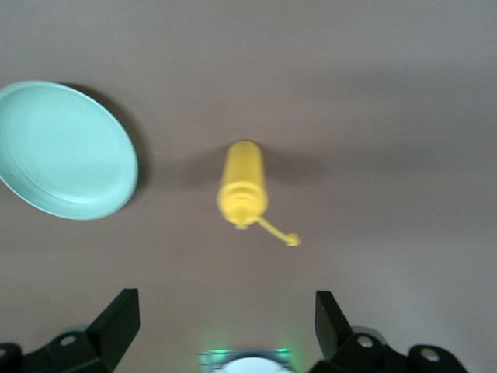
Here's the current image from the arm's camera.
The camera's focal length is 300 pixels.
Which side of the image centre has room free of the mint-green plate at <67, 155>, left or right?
Right
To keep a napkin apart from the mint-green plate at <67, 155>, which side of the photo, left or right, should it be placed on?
Right
